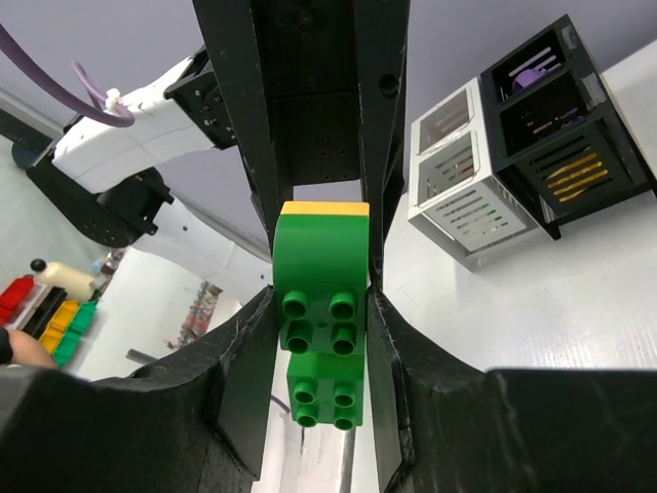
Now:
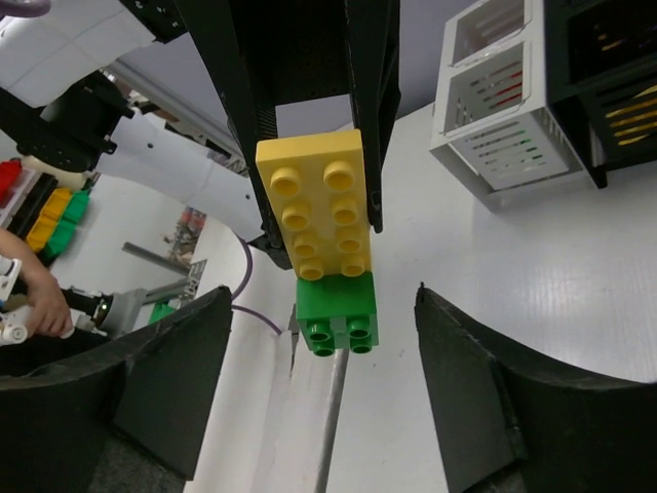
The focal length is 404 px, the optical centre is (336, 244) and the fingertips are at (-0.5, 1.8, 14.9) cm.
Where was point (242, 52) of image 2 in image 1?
[272, 140]
